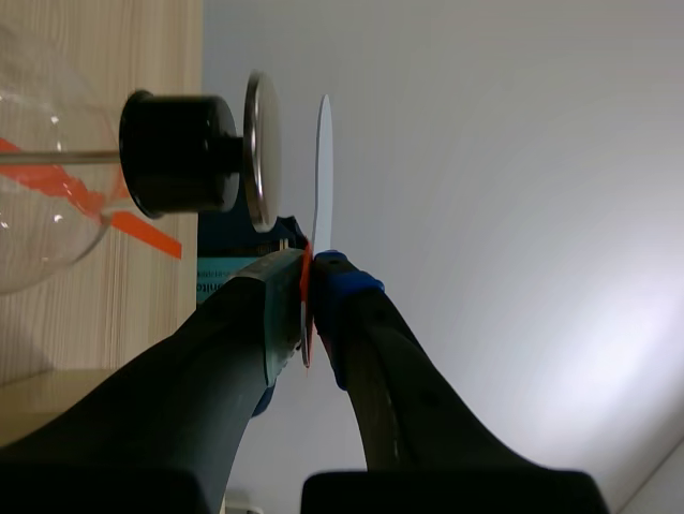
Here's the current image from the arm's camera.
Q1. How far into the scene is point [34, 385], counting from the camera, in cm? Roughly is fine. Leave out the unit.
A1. 22

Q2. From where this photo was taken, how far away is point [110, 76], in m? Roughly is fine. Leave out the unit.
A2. 0.35

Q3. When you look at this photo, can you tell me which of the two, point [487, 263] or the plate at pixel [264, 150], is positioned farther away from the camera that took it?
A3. point [487, 263]

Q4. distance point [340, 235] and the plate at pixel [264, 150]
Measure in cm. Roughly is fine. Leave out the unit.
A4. 100

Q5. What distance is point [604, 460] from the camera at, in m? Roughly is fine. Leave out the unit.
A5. 1.77

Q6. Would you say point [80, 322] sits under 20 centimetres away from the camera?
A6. No.

